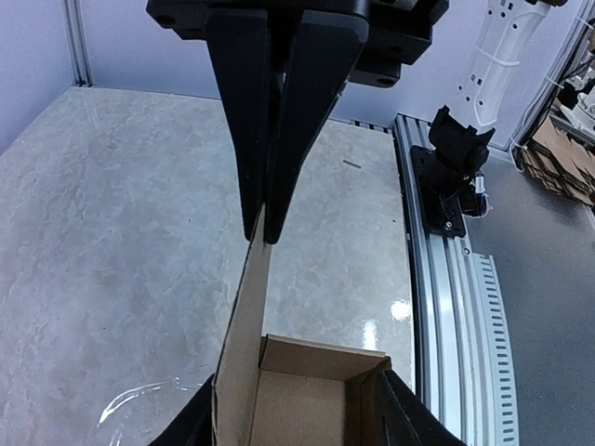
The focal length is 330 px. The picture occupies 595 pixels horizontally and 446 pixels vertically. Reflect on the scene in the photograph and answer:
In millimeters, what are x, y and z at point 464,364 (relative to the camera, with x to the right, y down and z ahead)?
(195, 166, 329)

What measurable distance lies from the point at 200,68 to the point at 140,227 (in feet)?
1.296

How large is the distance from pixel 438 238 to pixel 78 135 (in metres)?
0.614

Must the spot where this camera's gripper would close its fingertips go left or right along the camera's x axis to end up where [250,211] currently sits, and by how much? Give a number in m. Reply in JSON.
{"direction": "left", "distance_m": 0.017}

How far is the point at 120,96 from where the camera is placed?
1.832 ft

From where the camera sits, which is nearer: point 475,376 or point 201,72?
point 475,376

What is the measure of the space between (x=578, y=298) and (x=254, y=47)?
2.055 feet

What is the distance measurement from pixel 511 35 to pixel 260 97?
13.59 inches

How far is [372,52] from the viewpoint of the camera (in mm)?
118

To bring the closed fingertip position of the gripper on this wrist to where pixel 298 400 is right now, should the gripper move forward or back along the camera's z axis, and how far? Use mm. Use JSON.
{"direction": "forward", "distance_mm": 174}

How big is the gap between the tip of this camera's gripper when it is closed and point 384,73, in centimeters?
12.3

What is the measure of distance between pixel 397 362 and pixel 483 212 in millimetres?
318

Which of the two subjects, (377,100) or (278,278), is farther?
(377,100)

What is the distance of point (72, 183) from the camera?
0.405 m

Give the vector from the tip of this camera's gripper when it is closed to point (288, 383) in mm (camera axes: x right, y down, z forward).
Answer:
(-10, 96, 183)

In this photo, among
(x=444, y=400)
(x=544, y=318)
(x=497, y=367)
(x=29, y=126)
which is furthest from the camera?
(x=29, y=126)

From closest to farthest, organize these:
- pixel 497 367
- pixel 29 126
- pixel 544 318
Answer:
pixel 497 367 < pixel 544 318 < pixel 29 126

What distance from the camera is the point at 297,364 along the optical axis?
26.8cm

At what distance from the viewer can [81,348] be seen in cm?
27.4

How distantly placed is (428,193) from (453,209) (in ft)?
0.154

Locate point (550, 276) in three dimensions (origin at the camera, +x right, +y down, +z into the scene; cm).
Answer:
(42.5, 8.9, 43.5)

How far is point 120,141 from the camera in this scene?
1.556ft

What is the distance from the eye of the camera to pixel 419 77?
0.581 metres

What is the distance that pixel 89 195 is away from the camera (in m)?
0.398

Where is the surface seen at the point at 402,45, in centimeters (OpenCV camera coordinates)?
(3.8, -6.6, 10.6)

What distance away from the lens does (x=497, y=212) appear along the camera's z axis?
0.507 m

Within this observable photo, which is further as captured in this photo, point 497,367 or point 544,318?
point 544,318
